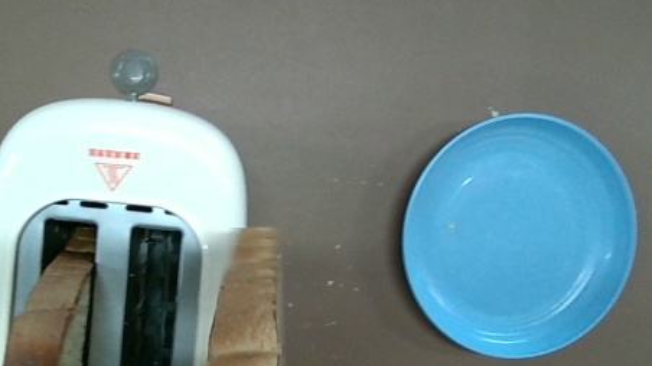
The width across the blue plate works out to 0.195m.
The range from the camera to the blue plate is 0.463m.
